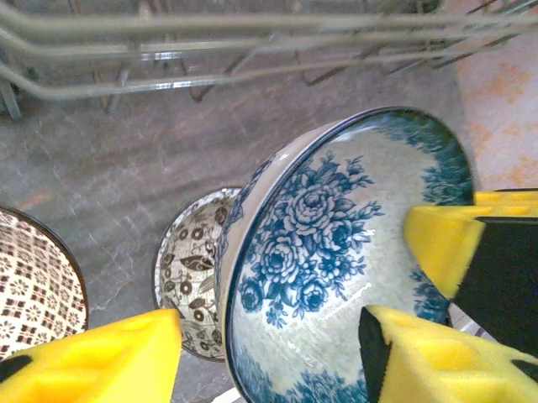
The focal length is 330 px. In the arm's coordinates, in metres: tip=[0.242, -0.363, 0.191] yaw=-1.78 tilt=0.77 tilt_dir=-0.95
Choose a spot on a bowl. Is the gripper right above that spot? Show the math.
Bowl: pixel (336, 252)
Where the gripper would land: (146, 271)
Gap right in the image ~ 0.066 m
Gap up in the image ~ 0.016 m
Image right, in the arm's axes = (cos(yaw), sin(yaw)) = (cos(-1.78), sin(-1.78)) = (-0.208, -0.978)
Image up, in the arm's axes = (-sin(yaw), cos(yaw)) = (0.978, -0.208)
Move = gap right * image right + gap up * image up = 0.066 * (-0.208, -0.978) + 0.016 * (0.978, -0.208) = (0.002, -0.068) m
Goal = tip + move = (0.242, -0.363) + (0.002, -0.068) = (0.244, -0.431) m
Distance to move = sqrt(0.002**2 + (-0.068)**2) = 0.068 m
Lined up (within 0.02 m)? 0.068 >= 0.02, so no
